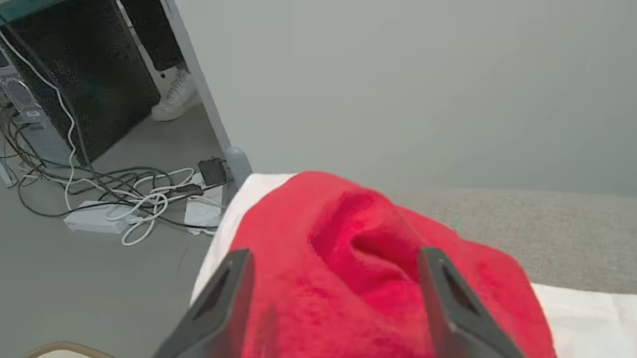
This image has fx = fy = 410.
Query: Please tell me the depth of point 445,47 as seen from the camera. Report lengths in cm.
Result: 48.4 centimetres from the camera.
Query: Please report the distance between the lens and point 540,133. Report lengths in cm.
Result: Roughly 49.2 centimetres.
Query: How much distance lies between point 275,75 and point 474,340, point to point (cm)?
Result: Estimated: 57.8 centimetres.
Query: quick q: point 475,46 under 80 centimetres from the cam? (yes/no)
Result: yes
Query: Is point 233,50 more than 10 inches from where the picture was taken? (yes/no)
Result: yes
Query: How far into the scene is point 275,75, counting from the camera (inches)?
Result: Point 275,75 sits about 24.2 inches away.
